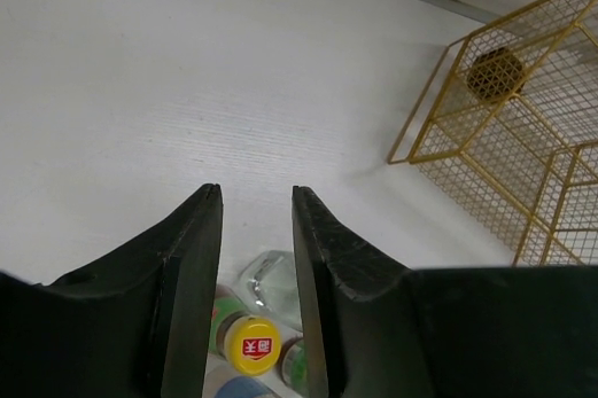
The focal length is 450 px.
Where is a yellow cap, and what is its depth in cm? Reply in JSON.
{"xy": [254, 337], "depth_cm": 26.1}
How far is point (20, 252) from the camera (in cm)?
37.9
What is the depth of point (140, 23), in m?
0.454
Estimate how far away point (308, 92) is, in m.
0.524
